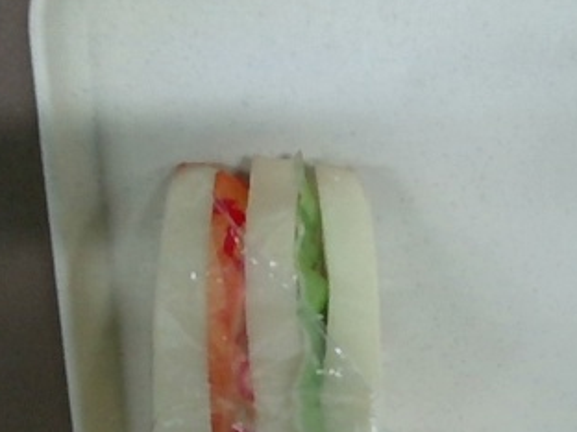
Give the depth of point <269, 50> relative to the camera.
Answer:
Roughly 0.188 m.
Tell me which of point <161, 405> and point <439, 250> sits nearer to the lens.
Answer:
Point <161, 405>.
How far from the camera would you say point <330, 423> is?
Answer:
Roughly 0.134 m.
